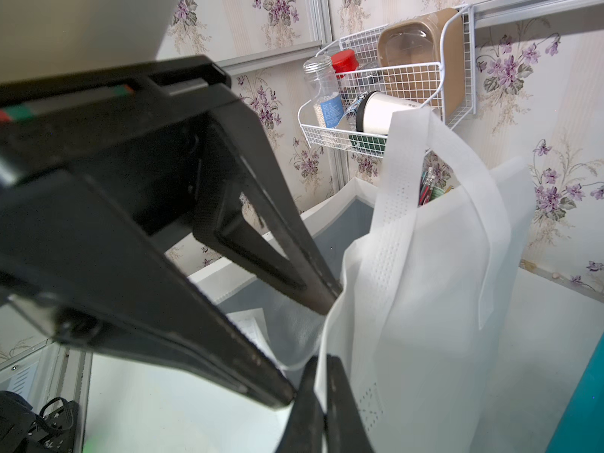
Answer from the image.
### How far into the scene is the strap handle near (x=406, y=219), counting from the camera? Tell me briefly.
Approximately 11.3 centimetres.

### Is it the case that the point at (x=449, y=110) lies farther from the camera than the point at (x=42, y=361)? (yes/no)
No.

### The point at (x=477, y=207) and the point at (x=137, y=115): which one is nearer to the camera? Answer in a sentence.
The point at (x=137, y=115) is in front.

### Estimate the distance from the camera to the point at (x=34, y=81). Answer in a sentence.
I'd estimate 6.5 centimetres.

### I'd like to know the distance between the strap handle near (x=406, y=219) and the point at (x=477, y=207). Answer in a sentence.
I get 5.7 centimetres.

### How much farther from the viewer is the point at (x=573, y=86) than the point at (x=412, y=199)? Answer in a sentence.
The gap is 22.1 centimetres.

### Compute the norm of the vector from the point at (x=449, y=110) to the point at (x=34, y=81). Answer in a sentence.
I get 48.3 centimetres.

